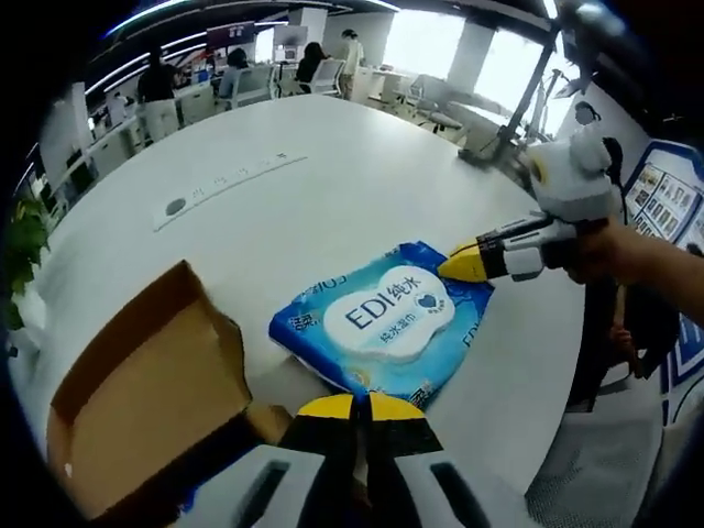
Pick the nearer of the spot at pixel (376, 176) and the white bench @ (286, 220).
the white bench @ (286, 220)

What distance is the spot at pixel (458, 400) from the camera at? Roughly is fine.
about 18 centimetres

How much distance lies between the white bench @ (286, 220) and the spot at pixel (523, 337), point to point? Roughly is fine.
about 33 centimetres

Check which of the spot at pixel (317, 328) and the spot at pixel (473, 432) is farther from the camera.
the spot at pixel (473, 432)

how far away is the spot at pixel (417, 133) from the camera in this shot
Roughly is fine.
about 54 centimetres

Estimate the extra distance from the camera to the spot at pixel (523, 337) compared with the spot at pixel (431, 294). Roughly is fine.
about 5 centimetres

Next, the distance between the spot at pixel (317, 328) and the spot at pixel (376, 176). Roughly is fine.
about 31 centimetres

